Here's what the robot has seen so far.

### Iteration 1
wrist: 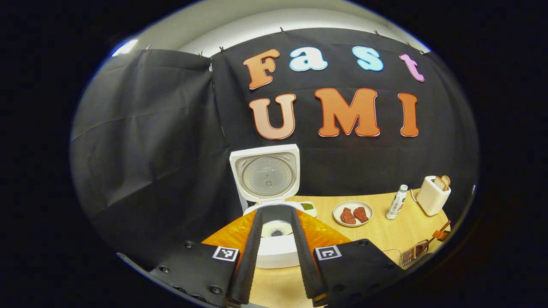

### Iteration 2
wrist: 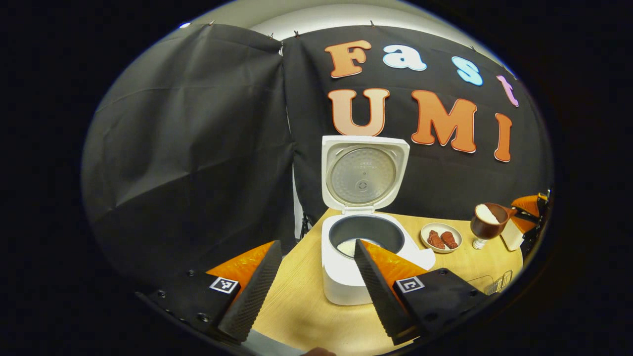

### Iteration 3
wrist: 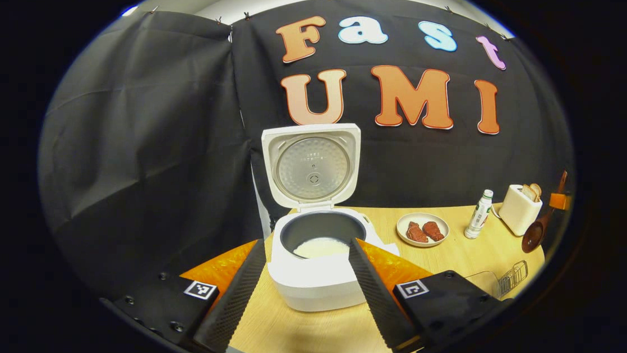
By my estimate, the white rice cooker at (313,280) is 23.4 cm from the camera.
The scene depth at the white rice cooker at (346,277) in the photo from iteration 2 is 22.1 cm.
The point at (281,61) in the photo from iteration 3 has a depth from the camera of 76.0 cm.
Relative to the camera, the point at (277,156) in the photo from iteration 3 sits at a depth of 42.8 cm.
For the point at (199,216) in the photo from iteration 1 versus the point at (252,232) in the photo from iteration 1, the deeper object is the point at (199,216) in the photo from iteration 1.
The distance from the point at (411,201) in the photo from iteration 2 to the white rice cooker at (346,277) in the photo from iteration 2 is 64.4 cm.
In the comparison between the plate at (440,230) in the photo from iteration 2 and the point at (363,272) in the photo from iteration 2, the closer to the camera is the point at (363,272) in the photo from iteration 2.
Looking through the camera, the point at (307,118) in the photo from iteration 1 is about 73.4 cm away.
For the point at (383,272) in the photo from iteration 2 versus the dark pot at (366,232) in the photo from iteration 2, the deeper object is the dark pot at (366,232) in the photo from iteration 2.
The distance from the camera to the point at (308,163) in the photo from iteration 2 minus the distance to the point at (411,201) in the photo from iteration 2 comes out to 33.0 cm.
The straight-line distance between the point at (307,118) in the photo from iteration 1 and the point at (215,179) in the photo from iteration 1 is 79.5 cm.
